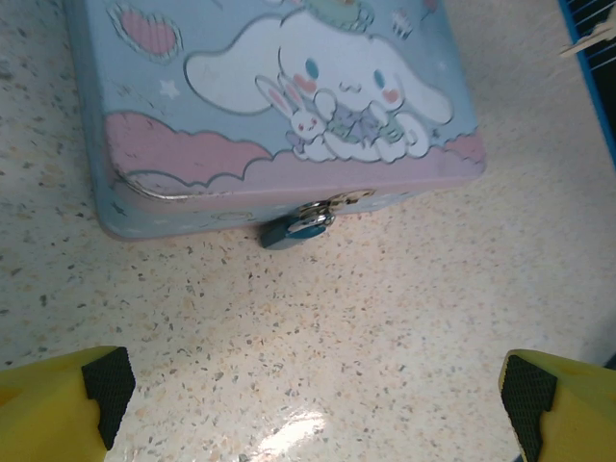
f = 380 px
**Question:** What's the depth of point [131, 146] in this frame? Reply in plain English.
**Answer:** It's 10 centimetres away.

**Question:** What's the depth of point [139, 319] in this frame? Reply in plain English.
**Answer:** It's 16 centimetres away.

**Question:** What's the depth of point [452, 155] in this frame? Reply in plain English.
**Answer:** It's 17 centimetres away.

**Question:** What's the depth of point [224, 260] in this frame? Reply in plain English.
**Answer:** It's 18 centimetres away.

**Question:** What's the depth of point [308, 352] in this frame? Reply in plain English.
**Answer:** It's 20 centimetres away.

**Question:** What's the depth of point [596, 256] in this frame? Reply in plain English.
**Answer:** It's 42 centimetres away.

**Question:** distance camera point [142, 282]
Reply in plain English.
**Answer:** Point [142, 282] sits about 16 centimetres away.

